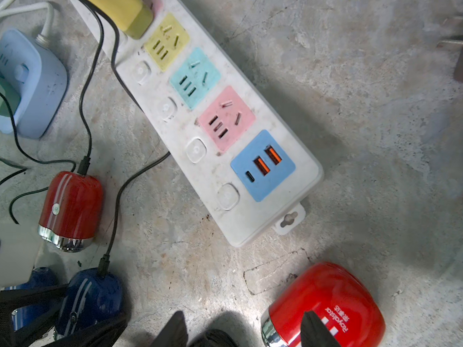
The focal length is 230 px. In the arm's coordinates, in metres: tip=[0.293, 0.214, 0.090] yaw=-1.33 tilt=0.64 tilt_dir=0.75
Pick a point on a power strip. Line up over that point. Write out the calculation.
Power strip: at (248, 166)
Going straight down, the gripper lands at: (278, 274)
Offset right in the image ~ -0.014 m
Offset up in the image ~ 0.073 m
Image right, in the arm's axes = (cos(yaw), sin(yaw)) = (cos(-1.33), sin(-1.33)) = (0.238, -0.971)
Image up, in the arm's axes = (-sin(yaw), cos(yaw)) = (0.971, 0.238)
Move = offset right * image right + offset up * image up = -0.014 * (0.238, -0.971) + 0.073 * (0.971, 0.238) = (0.068, 0.031) m
Target = tip + move = (0.293, 0.214) + (0.068, 0.031) = (0.361, 0.245) m
Length of the move = sqrt(0.068**2 + 0.031**2) = 0.075 m
Lined up before the move (within 0.02 m)? 0.075 >= 0.02, so no
